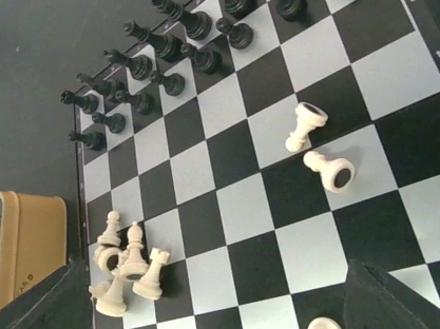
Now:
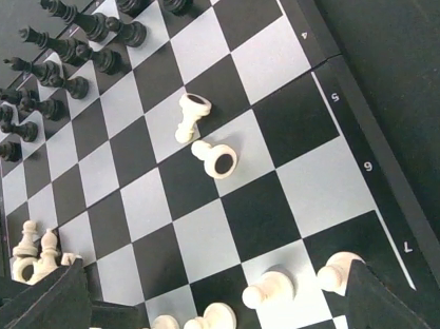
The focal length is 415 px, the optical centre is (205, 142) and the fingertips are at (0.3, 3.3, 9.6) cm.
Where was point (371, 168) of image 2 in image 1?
out of view
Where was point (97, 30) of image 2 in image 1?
[200, 28]
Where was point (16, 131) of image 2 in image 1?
[105, 122]
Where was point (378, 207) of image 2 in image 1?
out of view
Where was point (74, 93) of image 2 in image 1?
[170, 89]
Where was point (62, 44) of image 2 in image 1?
[160, 40]
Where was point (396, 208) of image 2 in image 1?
out of view
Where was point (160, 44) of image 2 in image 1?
[269, 49]
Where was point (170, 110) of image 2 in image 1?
[277, 116]
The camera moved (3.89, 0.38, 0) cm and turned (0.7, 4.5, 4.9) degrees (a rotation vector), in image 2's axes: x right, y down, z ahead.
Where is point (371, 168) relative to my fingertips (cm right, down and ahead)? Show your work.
Same point in image 1: out of view, so can't triangulate
Depth by eye: about 15.6 cm
Right of the camera = (x - centre x) * depth / focal length = (371 - 205) * 15.6 / 415 = 6.2 cm
Down from the camera = (y - centre y) * depth / focal length = (168 - 142) * 15.6 / 415 = 1.0 cm
From the fingertips = (right, down, depth) - fingertips = (6.2, 1.0, 15.6) - (0.3, 3.3, 9.6) = (5.9, -2.3, 6.0) cm
Is that point where the fingertips would close? no
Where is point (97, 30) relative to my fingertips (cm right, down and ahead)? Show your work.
Same point in image 1: (200, 28)
Lens distortion: small
Corrected for the turn = (200, 28) rotated by (-0.7, -4.5, -4.9) degrees = (158, 35)
Parallax in x = 158 - 97 = 61 px
Pixels from centre = 158 - 205 = -47 px
Depth = (focal length * move right - pixels from centre * move ahead) / parallax = (415 * 3.89 - (-47) * 0) / 61 = (1614.35 - 0) / 61 = 1614.35 / 61 = 26.5 cm
Right of the camera = (x - centre x) * depth / focal length = (97 - 205) * 26.5 / 415 = -6.9 cm
Down from the camera = (y - centre y) * depth / focal length = (30 - 142) * 26.5 / 415 = -7.2 cm
From the fingertips = (right, down, depth) - fingertips = (-6.9, -7.2, 26.5) - (0.3, 3.3, 9.6) = (-7.2, -10.5, 16.9) cm
Is that point where the fingertips would close? no
